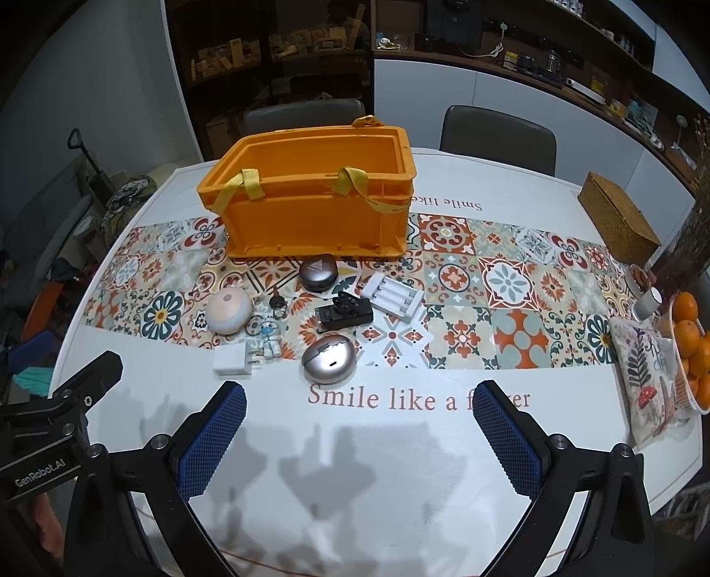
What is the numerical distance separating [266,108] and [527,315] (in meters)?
0.849

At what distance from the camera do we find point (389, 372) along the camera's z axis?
1.037 ft

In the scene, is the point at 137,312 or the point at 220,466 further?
the point at 137,312

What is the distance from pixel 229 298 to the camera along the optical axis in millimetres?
339

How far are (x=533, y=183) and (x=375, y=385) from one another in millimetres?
666

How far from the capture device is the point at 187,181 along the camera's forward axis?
0.617 meters

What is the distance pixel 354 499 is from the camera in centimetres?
23.8

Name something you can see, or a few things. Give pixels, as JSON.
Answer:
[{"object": "woven box", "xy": [616, 218]}]

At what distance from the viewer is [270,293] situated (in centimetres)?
38.4

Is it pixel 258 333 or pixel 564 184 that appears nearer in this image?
pixel 258 333

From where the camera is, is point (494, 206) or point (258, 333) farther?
point (494, 206)

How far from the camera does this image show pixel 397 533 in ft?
0.700

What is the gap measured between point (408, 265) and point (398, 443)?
253mm

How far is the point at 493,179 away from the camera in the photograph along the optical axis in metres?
0.561

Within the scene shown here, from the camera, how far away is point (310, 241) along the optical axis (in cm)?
40.2

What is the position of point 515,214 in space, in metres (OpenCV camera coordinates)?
(0.331, -0.194, 0.487)

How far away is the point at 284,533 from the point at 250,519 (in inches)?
1.64

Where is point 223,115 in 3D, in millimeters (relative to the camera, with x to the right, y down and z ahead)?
(-684, -960, 1008)
